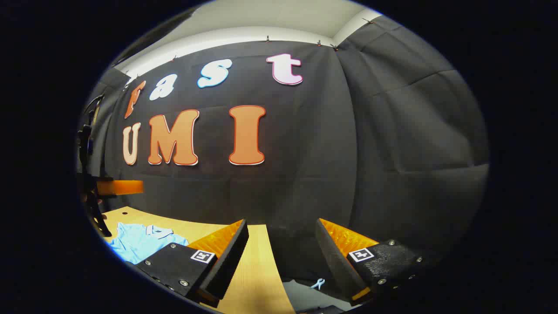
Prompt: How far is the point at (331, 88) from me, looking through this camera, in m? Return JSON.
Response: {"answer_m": 0.593}

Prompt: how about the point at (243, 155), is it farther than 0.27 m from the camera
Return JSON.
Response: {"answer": true}

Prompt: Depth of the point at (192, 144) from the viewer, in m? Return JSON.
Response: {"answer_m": 0.571}

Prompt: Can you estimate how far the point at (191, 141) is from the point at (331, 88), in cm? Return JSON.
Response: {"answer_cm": 75.9}

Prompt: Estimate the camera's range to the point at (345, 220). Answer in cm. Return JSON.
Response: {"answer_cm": 57.7}

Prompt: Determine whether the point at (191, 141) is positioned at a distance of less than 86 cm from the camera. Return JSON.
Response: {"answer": true}

